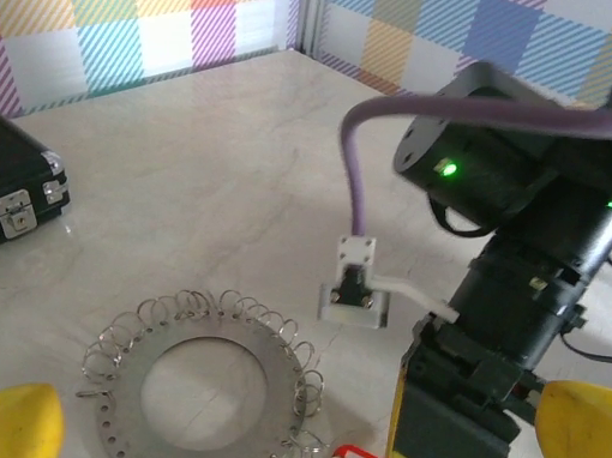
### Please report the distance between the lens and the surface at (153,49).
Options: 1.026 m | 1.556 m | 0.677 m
0.677 m

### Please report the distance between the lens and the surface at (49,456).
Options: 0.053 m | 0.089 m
0.089 m

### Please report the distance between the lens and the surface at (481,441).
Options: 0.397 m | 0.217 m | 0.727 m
0.217 m

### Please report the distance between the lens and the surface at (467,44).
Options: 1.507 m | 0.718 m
0.718 m

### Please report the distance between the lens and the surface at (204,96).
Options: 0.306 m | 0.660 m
0.660 m

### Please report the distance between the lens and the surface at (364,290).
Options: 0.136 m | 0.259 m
0.259 m

